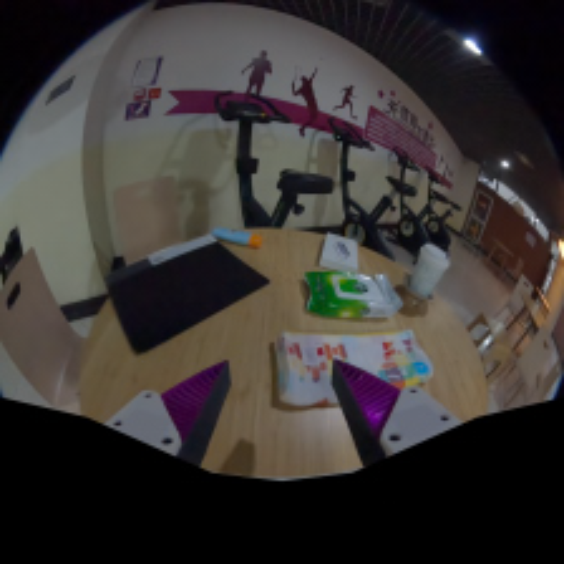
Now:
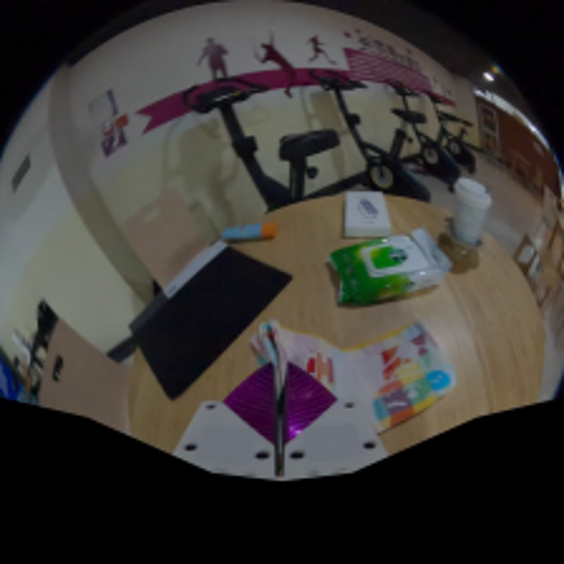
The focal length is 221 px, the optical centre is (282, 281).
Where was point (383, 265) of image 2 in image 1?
[348, 291]
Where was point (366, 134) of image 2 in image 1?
[354, 192]
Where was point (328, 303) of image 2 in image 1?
[296, 308]
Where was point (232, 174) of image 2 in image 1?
[222, 187]
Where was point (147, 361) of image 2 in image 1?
[116, 314]
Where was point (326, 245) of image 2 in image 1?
[301, 267]
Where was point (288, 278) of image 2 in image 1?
[265, 281]
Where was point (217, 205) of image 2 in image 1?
[198, 210]
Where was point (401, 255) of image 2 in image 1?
[363, 288]
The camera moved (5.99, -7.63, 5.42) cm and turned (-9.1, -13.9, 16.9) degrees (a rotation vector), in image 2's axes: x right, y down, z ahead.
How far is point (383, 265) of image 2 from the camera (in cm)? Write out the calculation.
Match in image 1: (348, 291)
Lens distortion: too large to triangulate
Depth by eye ≈ 34.1 cm
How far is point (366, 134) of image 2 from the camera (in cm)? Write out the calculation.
Match in image 1: (354, 192)
Lens distortion: too large to triangulate
Depth by eye ≈ 207.2 cm
